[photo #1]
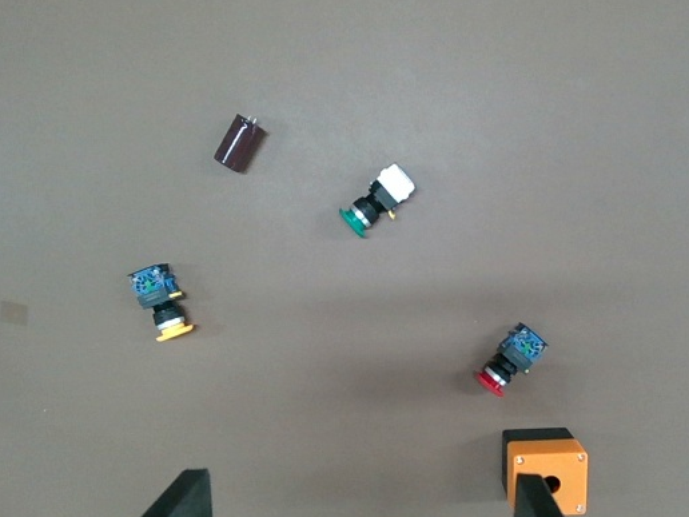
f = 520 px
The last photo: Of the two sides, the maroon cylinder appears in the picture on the left.
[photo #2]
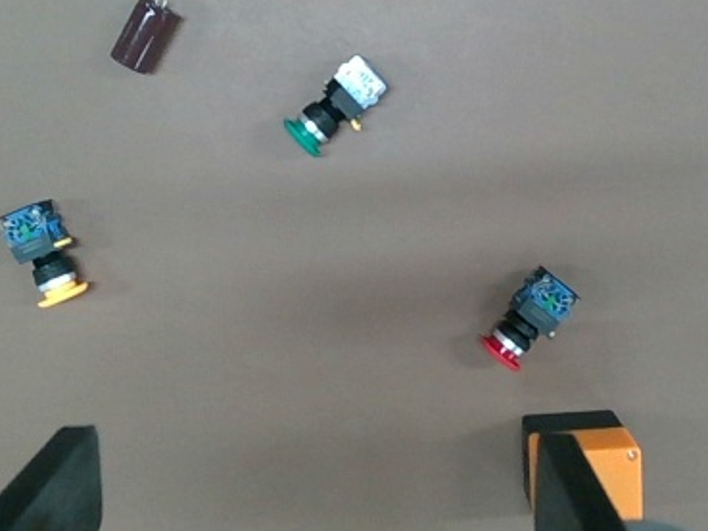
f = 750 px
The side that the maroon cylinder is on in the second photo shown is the left.
